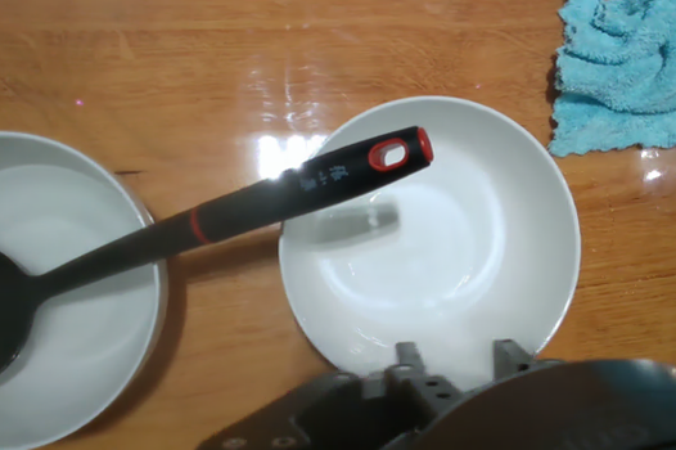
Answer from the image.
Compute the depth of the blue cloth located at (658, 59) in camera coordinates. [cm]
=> 43.5 cm
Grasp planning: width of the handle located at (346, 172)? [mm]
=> 21 mm
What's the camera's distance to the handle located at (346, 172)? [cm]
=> 27.7 cm
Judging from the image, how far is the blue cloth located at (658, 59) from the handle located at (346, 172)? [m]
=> 0.295 m
